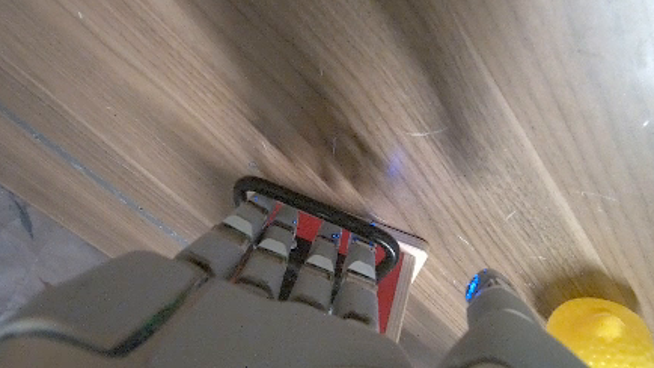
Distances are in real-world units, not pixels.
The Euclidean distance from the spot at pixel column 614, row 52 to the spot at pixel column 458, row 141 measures 2.5 inches.
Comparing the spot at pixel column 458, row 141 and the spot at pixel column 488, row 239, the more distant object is the spot at pixel column 488, row 239.
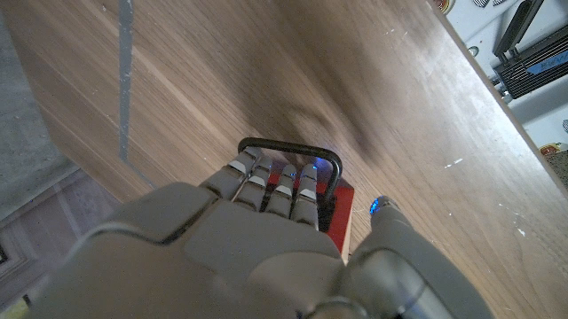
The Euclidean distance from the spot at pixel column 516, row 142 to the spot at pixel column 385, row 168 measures 3.3 inches.
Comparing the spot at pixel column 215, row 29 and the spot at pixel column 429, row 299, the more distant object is the spot at pixel column 215, row 29.
